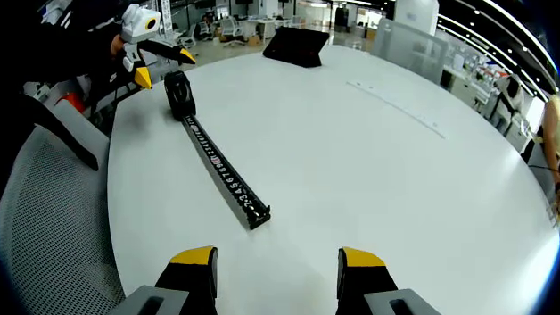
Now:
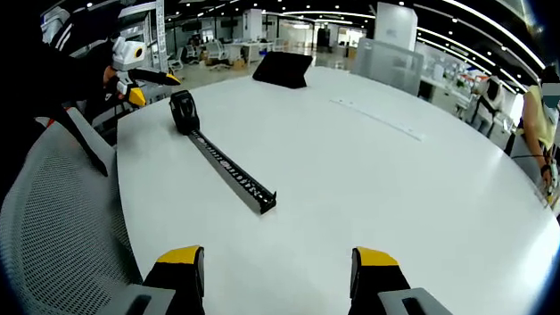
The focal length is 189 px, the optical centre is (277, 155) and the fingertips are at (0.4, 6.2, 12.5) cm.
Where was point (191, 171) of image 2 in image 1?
[179, 166]
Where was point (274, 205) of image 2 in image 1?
[267, 218]
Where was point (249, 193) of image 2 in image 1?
[238, 202]
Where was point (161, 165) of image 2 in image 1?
[150, 157]
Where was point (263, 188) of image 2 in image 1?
[256, 198]
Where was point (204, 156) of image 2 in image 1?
[195, 148]
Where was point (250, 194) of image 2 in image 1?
[239, 204]
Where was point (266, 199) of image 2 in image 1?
[257, 212]
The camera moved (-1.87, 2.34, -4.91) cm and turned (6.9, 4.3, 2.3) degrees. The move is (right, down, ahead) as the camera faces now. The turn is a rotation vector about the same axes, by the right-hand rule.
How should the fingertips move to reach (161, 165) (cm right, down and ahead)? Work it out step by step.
In image 1: (150, 157)
Lens distortion: too large to triangulate
Estimated depth ≈ 28.7 cm
Right of the camera ≈ -20.3 cm
Down from the camera ≈ 1.7 cm
Offset = (right, down, depth) − fingertips = (-20.3, 1.7, 28.7) − (0.4, 6.2, 12.5) = (-20.7, -4.5, 16.2) cm
Is that point where the fingertips would close? no
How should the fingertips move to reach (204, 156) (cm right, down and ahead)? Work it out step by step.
In image 1: (195, 148)
Lens distortion: too large to triangulate
Estimated depth ≈ 30.8 cm
Right of the camera ≈ -12.5 cm
Down from the camera ≈ 0.2 cm
Offset = (right, down, depth) − fingertips = (-12.5, 0.2, 30.8) − (0.4, 6.2, 12.5) = (-12.9, -6.0, 18.3) cm
Is that point where the fingertips would close? no
